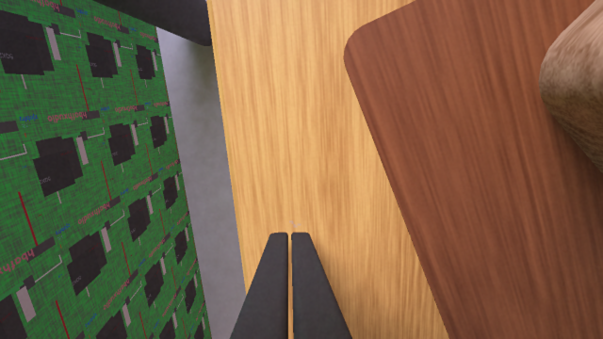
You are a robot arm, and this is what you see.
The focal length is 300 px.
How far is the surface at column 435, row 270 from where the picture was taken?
11.2 cm

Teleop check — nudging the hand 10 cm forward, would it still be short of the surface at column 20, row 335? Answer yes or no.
yes

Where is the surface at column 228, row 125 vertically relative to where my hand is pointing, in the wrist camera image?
3.6 cm up

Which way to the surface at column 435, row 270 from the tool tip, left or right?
right

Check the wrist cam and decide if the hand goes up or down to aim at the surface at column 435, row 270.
down

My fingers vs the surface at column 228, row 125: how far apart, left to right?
2.0 cm left

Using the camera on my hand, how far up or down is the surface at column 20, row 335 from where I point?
22.2 cm down

